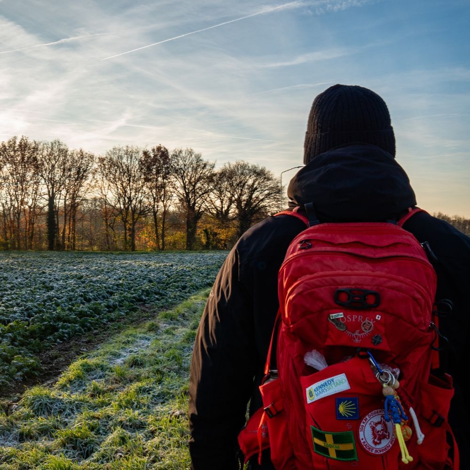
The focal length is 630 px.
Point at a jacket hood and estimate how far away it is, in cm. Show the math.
Position in the image: (353, 185)
Edge pixels: (289, 184), (410, 186)
Size in pixels = sqrt((410 - 289)^2 + (186 - 184)^2) = 121 px
Real size ≈ 22.3 cm
Depth = focal length * real size / size in pixels = 630 * 22.3 / 121 = 116.1 cm
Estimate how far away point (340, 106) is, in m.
1.343
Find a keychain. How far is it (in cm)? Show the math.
Position in the image: (393, 407)
Edge pixels: (370, 351), (410, 461)
Size in pixels = sqrt((410 - 370)^2 + (461 - 351)^2) = 117 px
Real size ≈ 19.7 cm
Depth = focal length * real size / size in pixels = 630 * 19.7 / 117 = 106.1 cm
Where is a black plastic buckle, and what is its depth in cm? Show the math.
Position in the image: (357, 298)
Edge pixels: (334, 297), (379, 300)
Size in pixels = sqrt((379 - 334)^2 + (300 - 297)^2) = 45 px
Real size ≈ 7.6 cm
Depth = focal length * real size / size in pixels = 630 * 7.6 / 45 = 106.4 cm
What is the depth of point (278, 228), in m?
1.223
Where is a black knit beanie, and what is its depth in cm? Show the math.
Position in the image: (348, 121)
Edge pixels: (307, 127), (389, 114)
Size in pixels = sqrt((389 - 307)^2 + (127 - 114)^2) = 83 px
Real size ≈ 17.8 cm
Depth = focal length * real size / size in pixels = 630 * 17.8 / 83 = 135.1 cm
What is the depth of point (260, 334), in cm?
123.5
